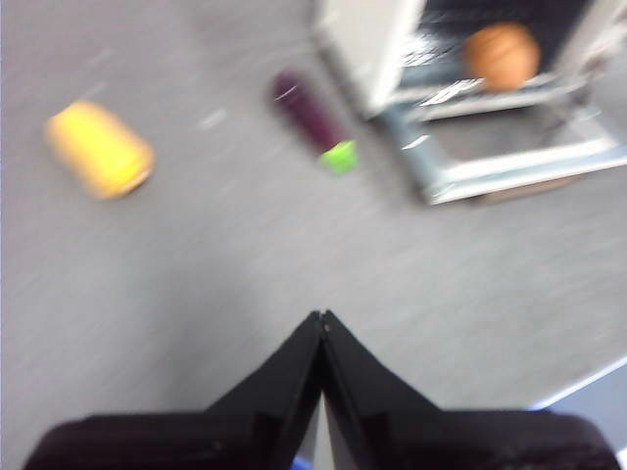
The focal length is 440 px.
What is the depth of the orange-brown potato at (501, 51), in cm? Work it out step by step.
Real size ~ 7.6 cm
Edges: (501, 23), (501, 90)
Size in pixels = 90 - 23 = 67 px
Distance from the camera = focal length * real size / size in pixels = 440 * 7.6 / 67 = 49.9 cm
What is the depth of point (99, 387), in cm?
34.4
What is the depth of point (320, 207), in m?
0.487
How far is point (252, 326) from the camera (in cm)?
39.1
